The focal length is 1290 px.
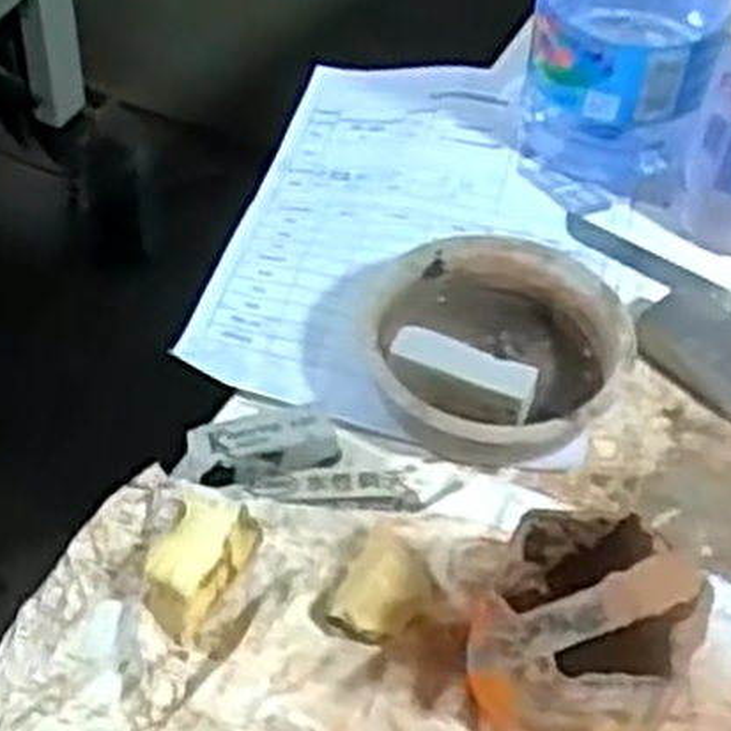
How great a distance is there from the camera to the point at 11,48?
173.1cm

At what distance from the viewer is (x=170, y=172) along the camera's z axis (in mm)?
1915

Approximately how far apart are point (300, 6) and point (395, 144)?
1.05 meters

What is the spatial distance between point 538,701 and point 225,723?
0.12 meters

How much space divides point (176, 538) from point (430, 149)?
31.9cm

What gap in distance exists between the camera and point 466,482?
2.009 ft

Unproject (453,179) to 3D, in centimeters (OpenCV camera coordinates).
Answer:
(4.9, -10.6, 75.2)

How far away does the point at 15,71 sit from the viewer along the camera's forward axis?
1752 mm

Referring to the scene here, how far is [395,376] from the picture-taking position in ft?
2.03

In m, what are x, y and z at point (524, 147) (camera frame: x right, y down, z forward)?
(0.090, -0.126, 0.769)

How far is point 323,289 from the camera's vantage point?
27.37 inches

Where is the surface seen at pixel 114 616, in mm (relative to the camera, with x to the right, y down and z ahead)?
(-111, 111, 557)

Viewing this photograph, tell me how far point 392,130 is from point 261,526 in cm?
30.0

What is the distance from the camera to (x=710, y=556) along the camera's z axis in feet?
1.98

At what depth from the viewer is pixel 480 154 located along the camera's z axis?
0.76 m

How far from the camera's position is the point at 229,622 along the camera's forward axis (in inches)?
21.87
